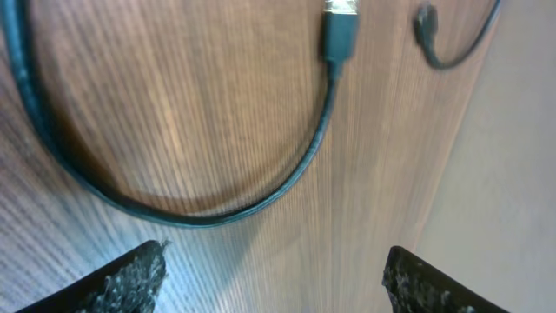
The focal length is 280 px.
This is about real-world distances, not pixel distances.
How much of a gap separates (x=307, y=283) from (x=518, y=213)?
0.290 m

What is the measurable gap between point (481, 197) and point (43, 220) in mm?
446

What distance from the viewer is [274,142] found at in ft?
0.456

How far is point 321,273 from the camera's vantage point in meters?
0.256

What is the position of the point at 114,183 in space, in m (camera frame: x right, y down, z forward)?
(-0.056, 0.009, 0.095)

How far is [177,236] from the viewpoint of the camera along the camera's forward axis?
124mm

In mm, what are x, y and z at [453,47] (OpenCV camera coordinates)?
(144, -91, 231)

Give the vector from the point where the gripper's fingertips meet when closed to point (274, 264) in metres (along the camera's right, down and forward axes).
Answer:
(-0.002, 0.040, 0.097)

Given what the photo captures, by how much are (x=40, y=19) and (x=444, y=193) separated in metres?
0.463

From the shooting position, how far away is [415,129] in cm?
25.4

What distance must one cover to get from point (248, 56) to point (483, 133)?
0.348 m

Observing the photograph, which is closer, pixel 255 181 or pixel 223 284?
pixel 255 181

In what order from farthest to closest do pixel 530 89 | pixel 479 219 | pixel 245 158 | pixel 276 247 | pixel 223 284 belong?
pixel 479 219 > pixel 530 89 > pixel 276 247 > pixel 223 284 > pixel 245 158

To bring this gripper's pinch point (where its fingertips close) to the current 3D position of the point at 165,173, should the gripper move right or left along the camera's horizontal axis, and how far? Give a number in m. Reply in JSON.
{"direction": "left", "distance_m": 0.042}

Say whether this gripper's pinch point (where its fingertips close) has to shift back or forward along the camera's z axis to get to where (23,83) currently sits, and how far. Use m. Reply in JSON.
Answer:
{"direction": "back", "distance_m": 0.026}

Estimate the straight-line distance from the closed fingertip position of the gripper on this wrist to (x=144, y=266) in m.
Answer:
0.041

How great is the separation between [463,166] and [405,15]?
0.286 meters

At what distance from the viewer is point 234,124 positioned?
0.118 m

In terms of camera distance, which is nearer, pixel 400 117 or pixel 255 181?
pixel 255 181

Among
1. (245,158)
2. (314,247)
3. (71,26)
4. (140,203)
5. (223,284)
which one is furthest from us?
(314,247)

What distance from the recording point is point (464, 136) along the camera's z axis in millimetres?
356

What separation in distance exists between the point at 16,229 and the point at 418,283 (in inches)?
4.54

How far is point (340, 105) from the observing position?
162mm

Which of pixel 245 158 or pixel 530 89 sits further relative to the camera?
pixel 530 89

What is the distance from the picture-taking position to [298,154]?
15.6cm

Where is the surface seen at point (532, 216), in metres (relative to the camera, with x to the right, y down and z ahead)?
(0.303, 0.070, 0.333)

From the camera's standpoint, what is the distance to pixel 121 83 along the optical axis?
0.084m
